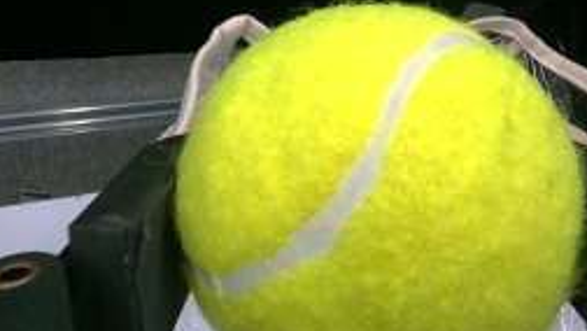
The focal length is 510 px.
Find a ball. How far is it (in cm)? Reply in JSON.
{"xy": [378, 208], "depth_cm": 6.0}
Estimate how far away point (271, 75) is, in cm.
6.9
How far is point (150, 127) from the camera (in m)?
1.26
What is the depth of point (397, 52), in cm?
6.6
